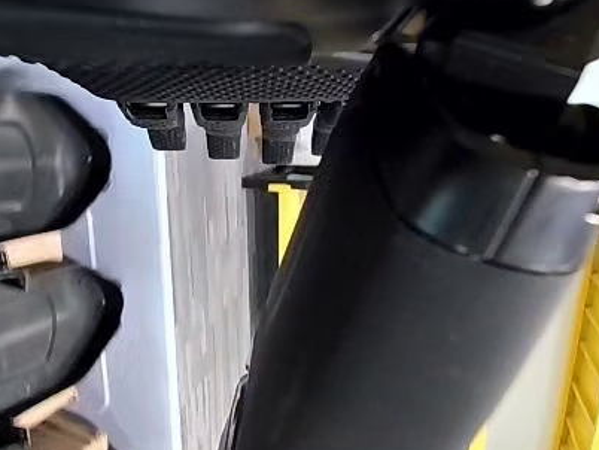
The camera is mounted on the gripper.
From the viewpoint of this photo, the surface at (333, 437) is 3.2 in away.
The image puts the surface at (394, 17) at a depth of 2.4 in.
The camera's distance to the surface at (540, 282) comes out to 2.6 in.
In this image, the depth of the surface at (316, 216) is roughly 2.9 in.
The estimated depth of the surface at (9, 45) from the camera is 2.5 in.
